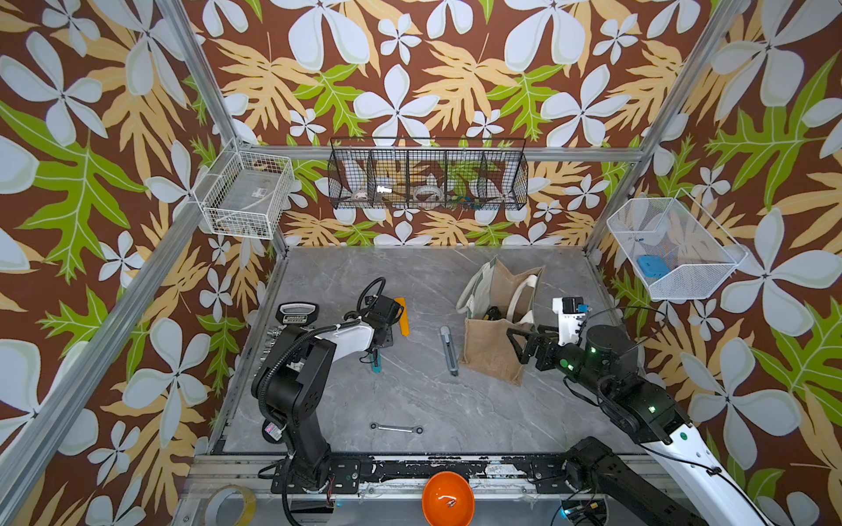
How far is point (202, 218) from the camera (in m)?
0.758
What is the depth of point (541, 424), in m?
0.835
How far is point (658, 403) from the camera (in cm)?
47.5
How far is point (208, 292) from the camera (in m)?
0.833
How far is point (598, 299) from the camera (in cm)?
109.1
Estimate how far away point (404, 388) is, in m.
0.893
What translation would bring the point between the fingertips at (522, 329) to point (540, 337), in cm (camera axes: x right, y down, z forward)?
0.1, -0.1, -9.9
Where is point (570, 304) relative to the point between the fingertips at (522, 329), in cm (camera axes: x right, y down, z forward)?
5.2, -6.3, -11.1
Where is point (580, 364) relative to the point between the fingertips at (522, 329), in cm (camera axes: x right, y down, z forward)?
6.2, 4.3, -12.7
